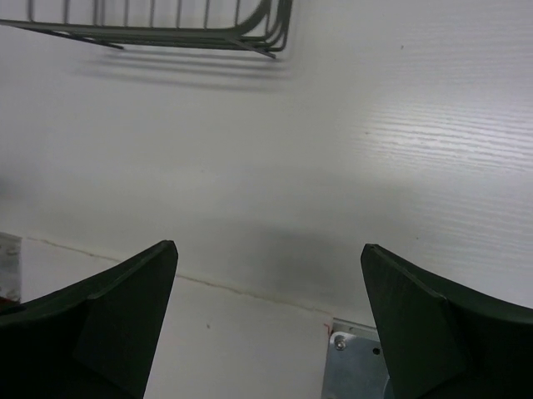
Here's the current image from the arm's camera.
Quick one: fingertip distance to the rack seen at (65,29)?
around 237mm

